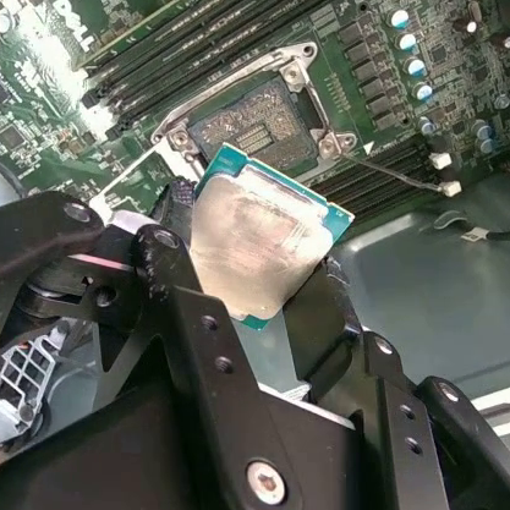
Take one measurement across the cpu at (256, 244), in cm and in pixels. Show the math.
True span ≈ 4.2 cm
Edges: (194, 208), (310, 275)
Span in pixels = √((310 − 194)² + (275 − 208)²) = 134 px
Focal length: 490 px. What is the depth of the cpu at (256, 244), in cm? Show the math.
Depth = focal length × true span ÷ span in pixels = 490 × 4.2 ÷ 134 = 15.4 cm
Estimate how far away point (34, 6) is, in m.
0.241
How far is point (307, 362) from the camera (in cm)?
13.3
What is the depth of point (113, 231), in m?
0.115
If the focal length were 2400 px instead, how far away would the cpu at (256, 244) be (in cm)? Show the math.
Depth = focal length × true span ÷ span in pixels = 2400 × 4.2 ÷ 134 = 75.2 cm
